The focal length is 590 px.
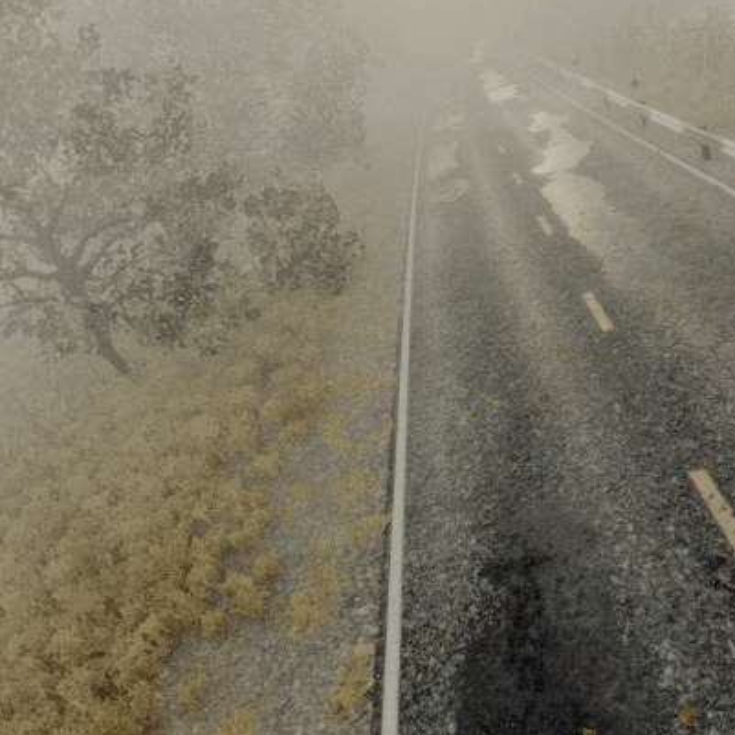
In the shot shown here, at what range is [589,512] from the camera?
654cm

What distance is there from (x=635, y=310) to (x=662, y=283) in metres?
0.93

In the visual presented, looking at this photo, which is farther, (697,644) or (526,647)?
(526,647)

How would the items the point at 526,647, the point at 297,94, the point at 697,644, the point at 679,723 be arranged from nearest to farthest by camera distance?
the point at 679,723
the point at 697,644
the point at 526,647
the point at 297,94

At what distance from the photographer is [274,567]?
8.14 meters

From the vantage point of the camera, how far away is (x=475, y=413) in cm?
907

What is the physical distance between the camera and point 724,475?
20.4 ft

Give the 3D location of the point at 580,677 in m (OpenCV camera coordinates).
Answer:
(1.89, 2.76, 5.05)

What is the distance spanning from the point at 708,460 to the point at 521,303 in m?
5.63

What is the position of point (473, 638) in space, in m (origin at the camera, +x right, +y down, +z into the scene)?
(1.08, 2.77, 5.84)

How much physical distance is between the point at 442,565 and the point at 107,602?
18.9 feet

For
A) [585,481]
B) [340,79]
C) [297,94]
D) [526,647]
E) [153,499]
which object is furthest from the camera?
[340,79]

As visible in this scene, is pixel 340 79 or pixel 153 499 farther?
pixel 340 79

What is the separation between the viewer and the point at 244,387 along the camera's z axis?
502 inches

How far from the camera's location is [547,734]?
4.79 meters

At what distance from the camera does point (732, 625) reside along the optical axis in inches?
192

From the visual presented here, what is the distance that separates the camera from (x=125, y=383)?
17008 mm

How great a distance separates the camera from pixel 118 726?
652cm

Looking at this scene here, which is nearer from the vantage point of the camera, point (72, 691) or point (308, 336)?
point (72, 691)

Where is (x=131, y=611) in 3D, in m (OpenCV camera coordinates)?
(-3.44, 3.56, 8.49)

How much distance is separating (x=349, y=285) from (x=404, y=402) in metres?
7.90

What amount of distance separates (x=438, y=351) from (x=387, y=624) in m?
5.94

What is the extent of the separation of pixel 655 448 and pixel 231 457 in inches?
304
